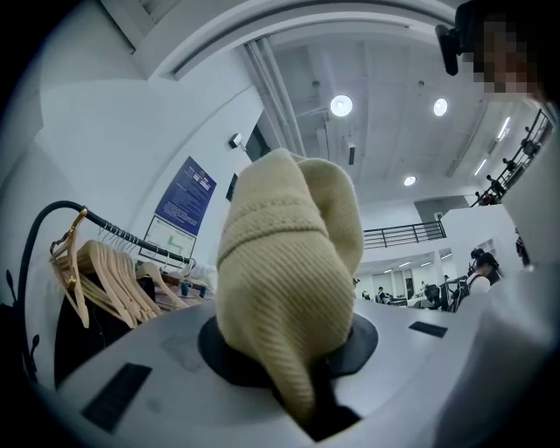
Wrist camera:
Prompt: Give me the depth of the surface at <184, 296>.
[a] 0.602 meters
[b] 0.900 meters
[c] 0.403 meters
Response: c

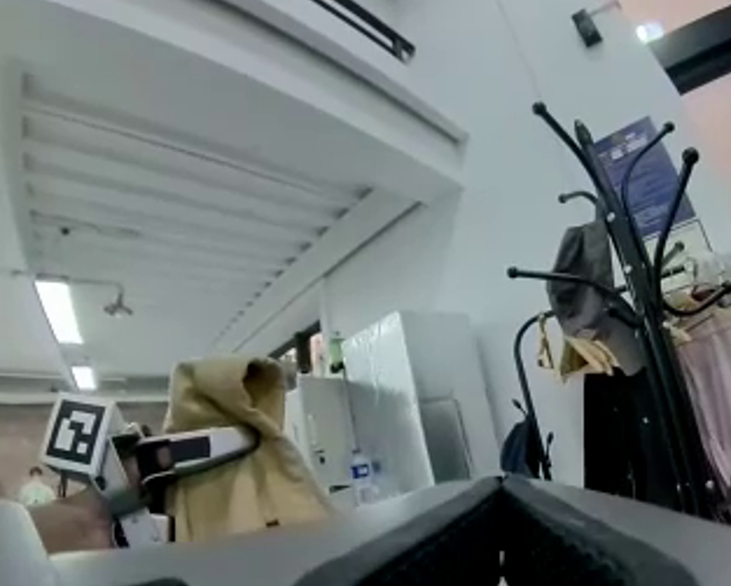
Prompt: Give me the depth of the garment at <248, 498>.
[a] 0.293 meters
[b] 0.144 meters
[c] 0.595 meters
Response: a

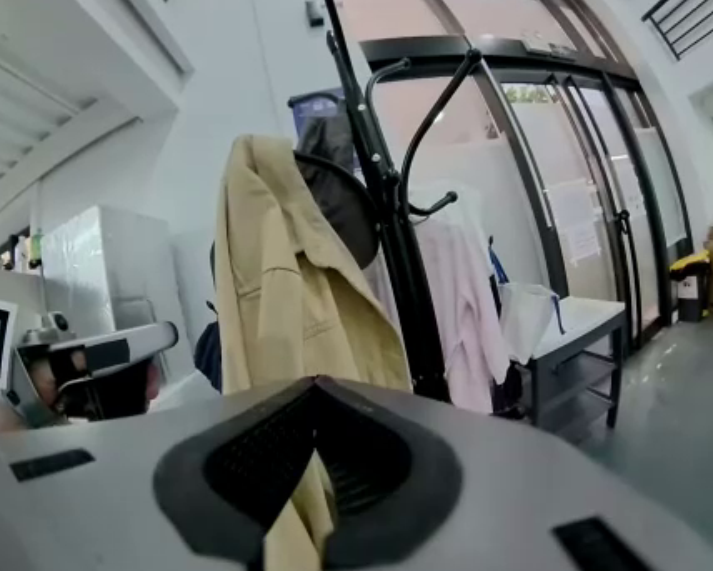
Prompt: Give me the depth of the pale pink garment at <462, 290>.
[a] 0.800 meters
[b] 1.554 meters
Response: a

